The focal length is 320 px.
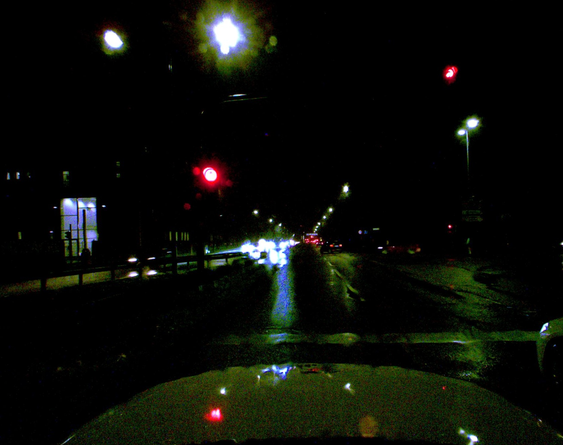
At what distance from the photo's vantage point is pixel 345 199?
6738 centimetres

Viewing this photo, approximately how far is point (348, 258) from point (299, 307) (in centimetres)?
1814

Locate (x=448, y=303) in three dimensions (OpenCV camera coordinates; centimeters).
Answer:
(402, 190, 735)

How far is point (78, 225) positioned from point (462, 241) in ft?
152

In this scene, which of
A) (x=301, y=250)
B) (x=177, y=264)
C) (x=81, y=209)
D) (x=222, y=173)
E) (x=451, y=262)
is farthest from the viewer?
(x=301, y=250)

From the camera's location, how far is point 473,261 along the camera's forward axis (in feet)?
61.0

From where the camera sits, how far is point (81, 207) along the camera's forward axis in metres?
30.0

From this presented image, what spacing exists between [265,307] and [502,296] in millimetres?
6221

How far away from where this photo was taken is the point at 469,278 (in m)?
11.7

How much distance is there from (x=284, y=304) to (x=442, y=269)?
10518mm

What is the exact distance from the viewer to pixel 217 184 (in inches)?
359

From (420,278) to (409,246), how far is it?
2019 cm

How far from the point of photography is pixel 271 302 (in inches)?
325

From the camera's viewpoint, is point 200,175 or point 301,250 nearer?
point 200,175

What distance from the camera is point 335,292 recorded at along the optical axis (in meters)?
9.62

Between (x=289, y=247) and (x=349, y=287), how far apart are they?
104 ft

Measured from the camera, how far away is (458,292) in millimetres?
8847

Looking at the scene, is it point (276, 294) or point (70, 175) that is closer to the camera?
point (276, 294)

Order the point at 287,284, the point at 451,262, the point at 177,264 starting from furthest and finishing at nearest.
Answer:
the point at 451,262
the point at 177,264
the point at 287,284

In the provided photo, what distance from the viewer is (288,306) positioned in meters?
7.78

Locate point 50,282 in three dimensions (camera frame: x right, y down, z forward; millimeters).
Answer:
(-6971, 1828, 10372)

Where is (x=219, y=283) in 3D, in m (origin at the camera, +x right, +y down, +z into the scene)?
(-1.90, 1.91, 10.24)

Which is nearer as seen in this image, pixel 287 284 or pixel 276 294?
pixel 276 294
